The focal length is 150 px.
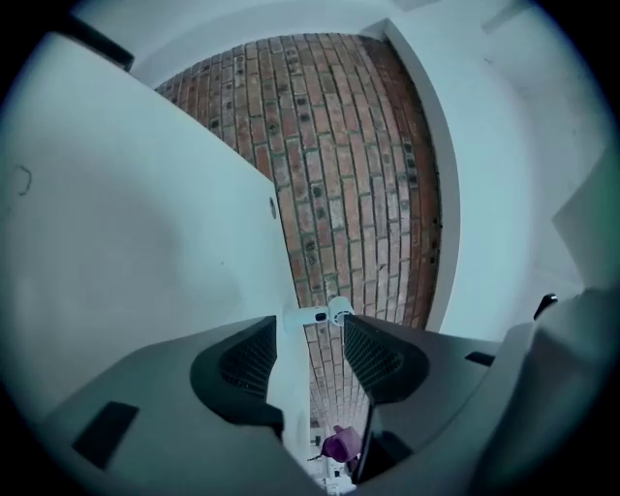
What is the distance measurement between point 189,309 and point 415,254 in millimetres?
760

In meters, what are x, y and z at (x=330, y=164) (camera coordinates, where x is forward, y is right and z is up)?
(0.485, 0.081, 0.299)

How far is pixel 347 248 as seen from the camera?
1.839 feet

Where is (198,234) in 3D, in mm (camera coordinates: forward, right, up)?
(117, -103, 11)

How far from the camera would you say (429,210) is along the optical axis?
0.536 meters

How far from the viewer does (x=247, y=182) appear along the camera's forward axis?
0.831ft

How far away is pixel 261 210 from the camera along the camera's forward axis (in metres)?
0.314

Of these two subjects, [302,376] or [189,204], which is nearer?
[189,204]

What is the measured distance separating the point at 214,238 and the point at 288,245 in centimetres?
40.6

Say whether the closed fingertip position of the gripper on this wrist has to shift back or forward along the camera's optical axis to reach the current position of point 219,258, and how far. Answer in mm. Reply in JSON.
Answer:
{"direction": "forward", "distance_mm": 35}

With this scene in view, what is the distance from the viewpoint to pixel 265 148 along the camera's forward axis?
1.515ft

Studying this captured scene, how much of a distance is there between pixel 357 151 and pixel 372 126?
0.447 feet

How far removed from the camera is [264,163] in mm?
474

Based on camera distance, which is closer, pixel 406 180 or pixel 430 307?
pixel 406 180

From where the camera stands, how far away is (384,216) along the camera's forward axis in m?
0.537

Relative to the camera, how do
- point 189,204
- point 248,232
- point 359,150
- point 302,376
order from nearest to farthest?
point 189,204 < point 248,232 < point 302,376 < point 359,150

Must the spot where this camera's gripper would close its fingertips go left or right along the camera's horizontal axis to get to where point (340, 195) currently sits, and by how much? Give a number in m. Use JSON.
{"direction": "right", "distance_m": 0.109}

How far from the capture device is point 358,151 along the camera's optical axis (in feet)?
1.562

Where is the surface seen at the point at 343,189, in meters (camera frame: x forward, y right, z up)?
(0.508, 0.128, 0.211)

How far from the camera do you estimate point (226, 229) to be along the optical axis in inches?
6.60

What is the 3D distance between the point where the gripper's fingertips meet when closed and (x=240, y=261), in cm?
13.7

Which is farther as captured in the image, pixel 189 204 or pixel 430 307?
pixel 430 307

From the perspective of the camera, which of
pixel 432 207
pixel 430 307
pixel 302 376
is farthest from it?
pixel 430 307

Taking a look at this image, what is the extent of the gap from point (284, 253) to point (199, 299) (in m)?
0.396

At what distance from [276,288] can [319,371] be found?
2.607 ft

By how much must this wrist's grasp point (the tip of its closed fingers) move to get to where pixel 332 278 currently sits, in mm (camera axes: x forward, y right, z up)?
(478, 92, -77)

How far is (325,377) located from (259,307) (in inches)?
37.35
